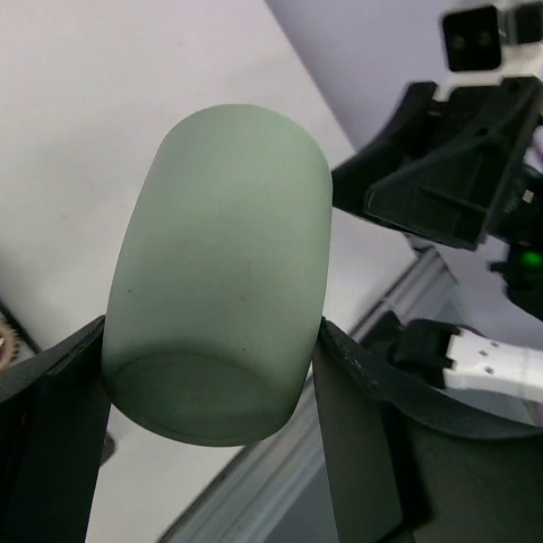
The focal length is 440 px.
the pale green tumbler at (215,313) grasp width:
58 mm
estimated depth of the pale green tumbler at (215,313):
105 mm
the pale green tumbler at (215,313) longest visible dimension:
112 mm
